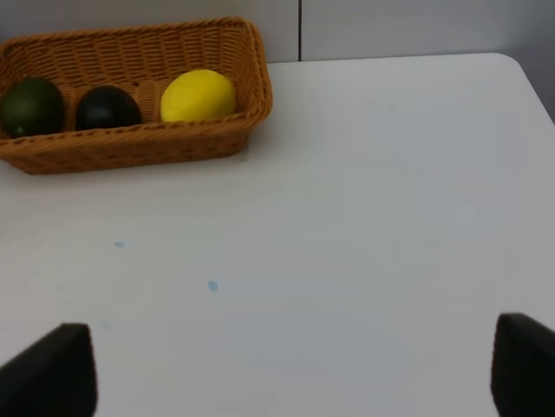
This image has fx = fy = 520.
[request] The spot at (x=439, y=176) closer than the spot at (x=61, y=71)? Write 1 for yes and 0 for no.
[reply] 1
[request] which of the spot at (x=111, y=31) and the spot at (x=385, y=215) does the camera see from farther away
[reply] Looks like the spot at (x=111, y=31).
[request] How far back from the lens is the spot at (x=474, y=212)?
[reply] 0.493m from the camera.
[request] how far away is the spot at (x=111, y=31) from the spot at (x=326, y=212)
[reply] About 0.331m apart.
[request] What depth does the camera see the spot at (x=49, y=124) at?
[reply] It's 0.536m away.
